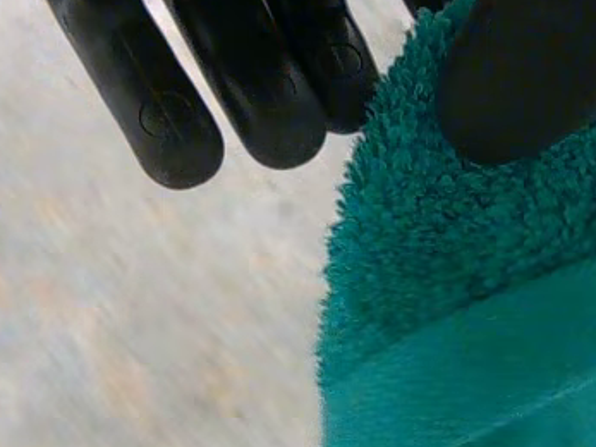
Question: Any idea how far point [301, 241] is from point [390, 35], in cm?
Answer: 20.0 centimeters

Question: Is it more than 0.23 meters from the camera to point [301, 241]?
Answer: yes

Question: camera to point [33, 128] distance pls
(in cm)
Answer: 55.0 centimeters

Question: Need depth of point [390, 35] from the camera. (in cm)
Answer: 57.7 centimeters

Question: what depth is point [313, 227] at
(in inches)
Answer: 21.0 inches

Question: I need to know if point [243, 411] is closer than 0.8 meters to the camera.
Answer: yes

